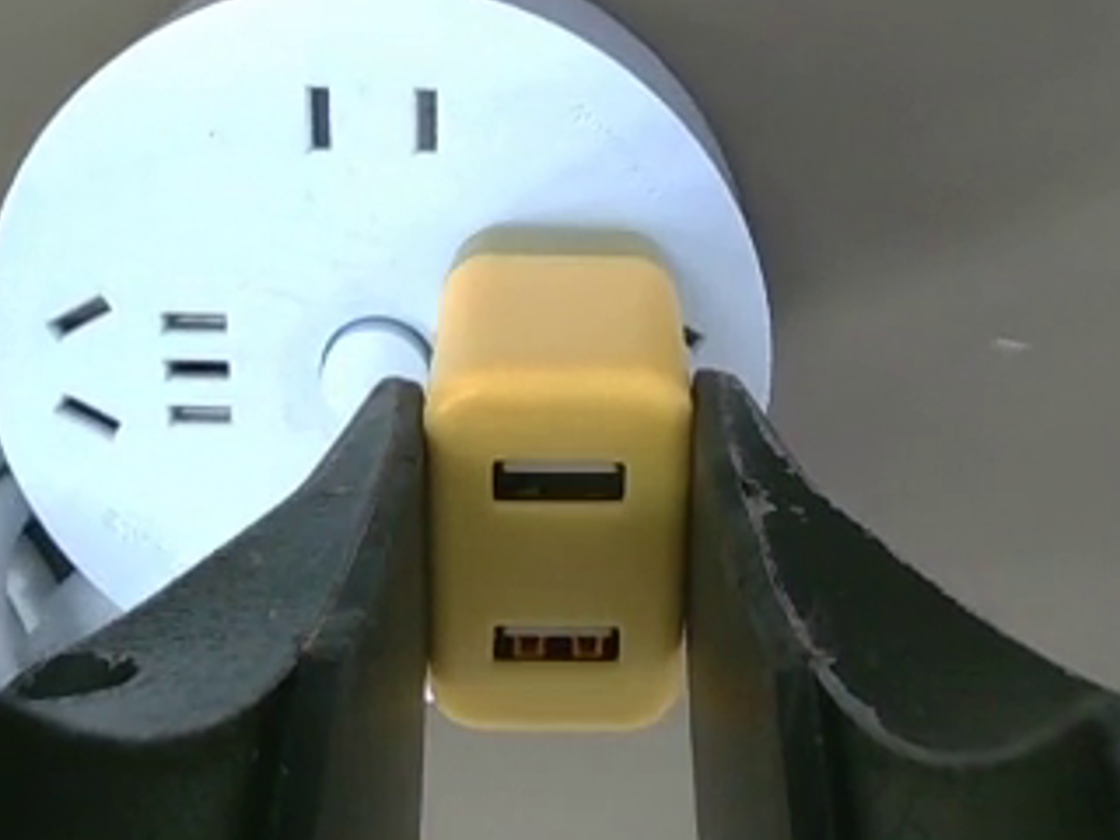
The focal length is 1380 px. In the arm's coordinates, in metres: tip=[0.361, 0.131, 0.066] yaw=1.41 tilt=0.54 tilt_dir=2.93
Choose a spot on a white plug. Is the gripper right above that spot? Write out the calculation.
White plug: pixel (236, 222)
Spot straight below the gripper: (571, 411)
Gap right in the image: about -0.040 m
Gap up in the image: about 0.014 m
Image right, in the arm's axes = (cos(yaw), sin(yaw)) = (cos(1.41), sin(1.41)) = (0.160, 0.987)
Image up, in the arm's axes = (-sin(yaw), cos(yaw)) = (-0.987, 0.160)
Move = gap right * image right + gap up * image up = -0.040 * (0.160, 0.987) + 0.014 * (-0.987, 0.160) = (-0.020, -0.037) m
Goal = tip + move = (0.361, 0.131) + (-0.020, -0.037) = (0.341, 0.094) m
Length of the move = sqrt((-0.020)^2 + (-0.037)^2) = 0.042 m
Lined up (within 0.02 m)? 0.042 >= 0.02, so no
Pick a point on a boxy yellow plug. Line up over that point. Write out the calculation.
Boxy yellow plug: pixel (561, 369)
Spot straight below the gripper: (571, 411)
Gap right in the image: about -0.001 m
Gap up in the image: about 0.013 m
Image right, in the arm's axes = (cos(yaw), sin(yaw)) = (cos(1.41), sin(1.41)) = (0.160, 0.987)
Image up, in the arm's axes = (-sin(yaw), cos(yaw)) = (-0.987, 0.160)
Move = gap right * image right + gap up * image up = -0.001 * (0.160, 0.987) + 0.013 * (-0.987, 0.160) = (-0.013, 0.001) m
Goal = tip + move = (0.361, 0.131) + (-0.013, 0.001) = (0.348, 0.132) m
Length of the move = sqrt((-0.013)^2 + 0.001^2) = 0.013 m
Already lined up (within 0.02 m)? 0.013 < 0.02, so yes
